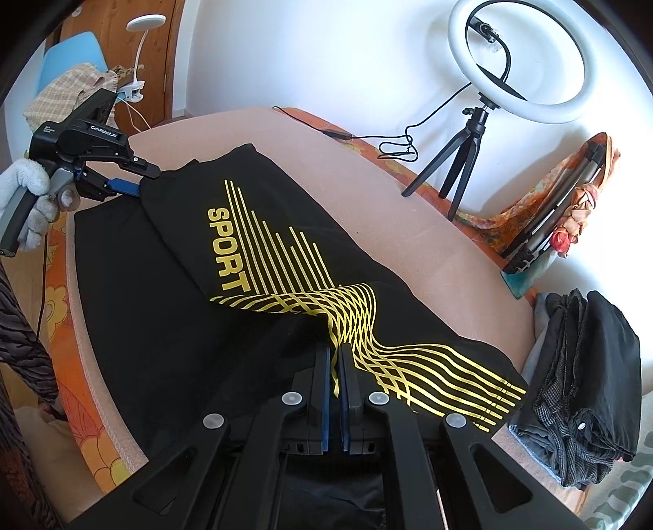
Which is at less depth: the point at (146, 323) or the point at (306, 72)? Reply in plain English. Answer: Of the point at (146, 323) and the point at (306, 72), the camera is closer to the point at (146, 323).
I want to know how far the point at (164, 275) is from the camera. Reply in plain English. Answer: The camera depth at the point at (164, 275) is 0.200 metres.
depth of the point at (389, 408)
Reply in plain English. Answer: From where the picture was taken, the point at (389, 408) is about 0.074 metres away.
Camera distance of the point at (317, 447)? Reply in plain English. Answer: The range from the camera to the point at (317, 447) is 0.067 metres.
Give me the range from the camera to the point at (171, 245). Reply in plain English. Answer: The distance from the camera to the point at (171, 245) is 0.216 metres.
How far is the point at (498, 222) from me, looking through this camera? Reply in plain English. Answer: The depth of the point at (498, 222) is 0.367 metres.
